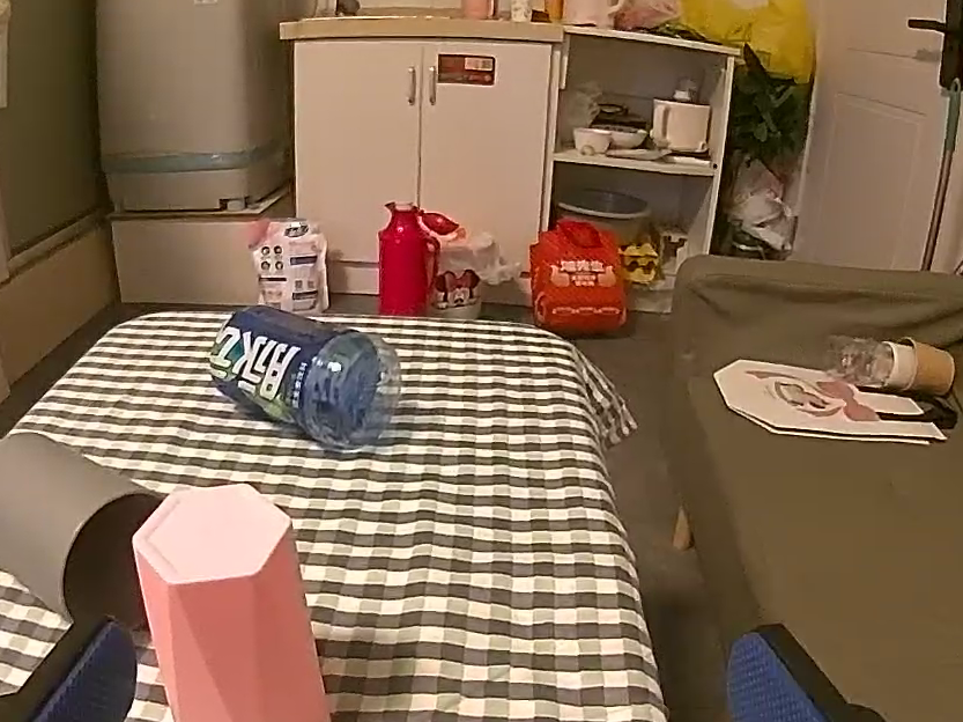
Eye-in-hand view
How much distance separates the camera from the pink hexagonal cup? 0.21 metres
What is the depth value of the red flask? 1.61 metres
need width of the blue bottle 0.06 metres
